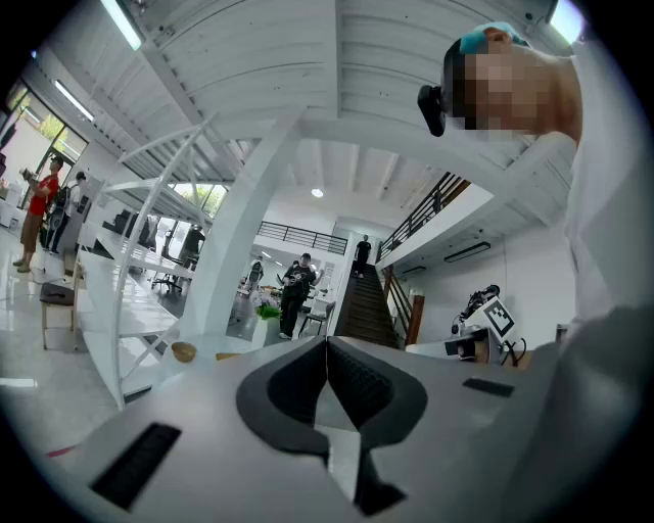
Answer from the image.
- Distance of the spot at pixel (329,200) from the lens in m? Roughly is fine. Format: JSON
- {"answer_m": 6.8}
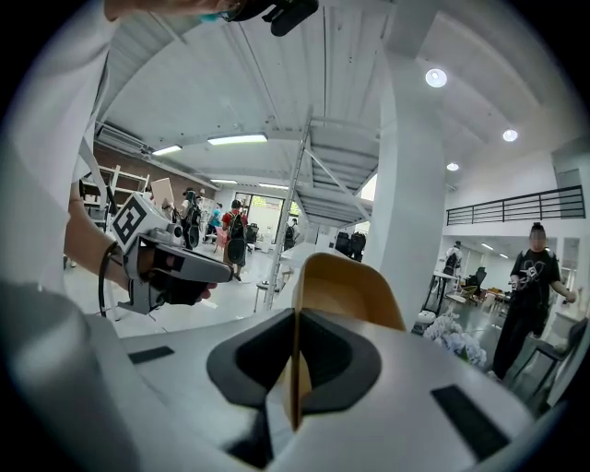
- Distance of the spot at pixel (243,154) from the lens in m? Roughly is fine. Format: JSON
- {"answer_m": 3.0}
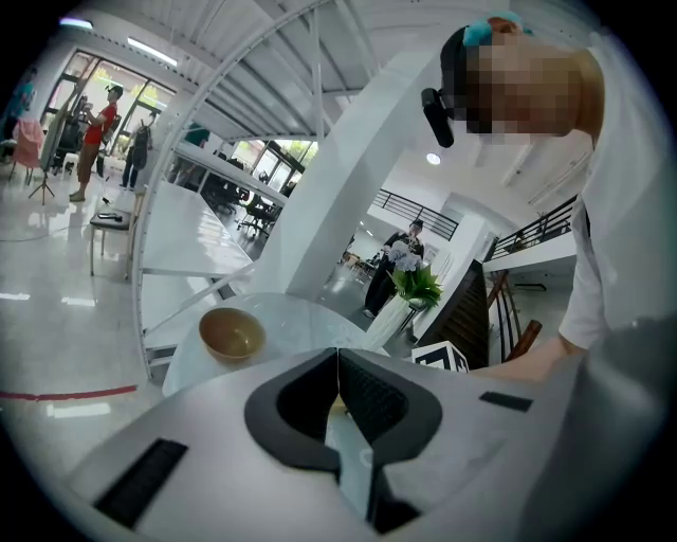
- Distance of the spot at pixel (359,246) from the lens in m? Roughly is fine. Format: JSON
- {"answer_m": 5.9}
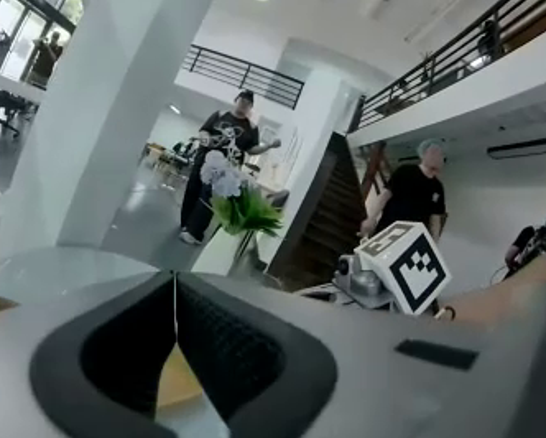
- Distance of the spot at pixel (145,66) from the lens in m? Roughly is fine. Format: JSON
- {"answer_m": 0.4}
